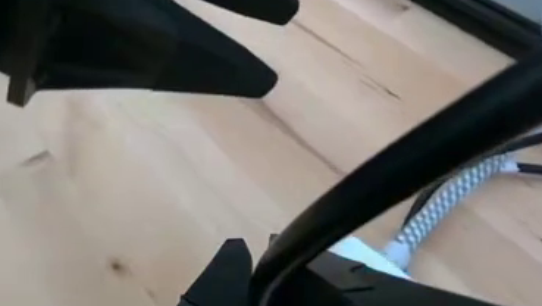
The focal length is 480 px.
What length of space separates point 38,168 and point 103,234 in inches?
2.56

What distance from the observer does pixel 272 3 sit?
0.566 feet

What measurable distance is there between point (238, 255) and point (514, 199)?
25.0cm

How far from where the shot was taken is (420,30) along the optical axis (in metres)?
0.40

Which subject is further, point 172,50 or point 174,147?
point 174,147

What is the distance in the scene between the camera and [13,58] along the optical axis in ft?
0.38

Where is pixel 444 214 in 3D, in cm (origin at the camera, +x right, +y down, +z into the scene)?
(9.5, 3.4, 27.9)

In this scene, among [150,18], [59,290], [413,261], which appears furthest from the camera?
[413,261]

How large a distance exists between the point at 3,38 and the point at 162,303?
0.16m

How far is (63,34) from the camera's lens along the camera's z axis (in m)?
0.13

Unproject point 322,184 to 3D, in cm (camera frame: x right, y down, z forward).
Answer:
(2.9, 1.9, 28.7)

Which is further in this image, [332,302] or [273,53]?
[273,53]

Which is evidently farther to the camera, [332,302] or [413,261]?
[413,261]

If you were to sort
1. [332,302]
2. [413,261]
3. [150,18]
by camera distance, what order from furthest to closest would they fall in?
[413,261] → [150,18] → [332,302]

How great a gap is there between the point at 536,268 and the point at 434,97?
129mm

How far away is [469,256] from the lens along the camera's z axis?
266 mm

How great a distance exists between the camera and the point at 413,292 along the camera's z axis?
0.07m

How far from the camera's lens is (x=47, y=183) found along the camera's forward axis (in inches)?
10.47

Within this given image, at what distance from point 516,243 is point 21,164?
286 millimetres

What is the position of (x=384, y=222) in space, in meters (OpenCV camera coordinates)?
(0.061, 0.039, 0.274)

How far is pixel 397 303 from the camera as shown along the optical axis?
2.54 inches

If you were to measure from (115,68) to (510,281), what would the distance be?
0.23m

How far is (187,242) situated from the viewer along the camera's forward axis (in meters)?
0.25
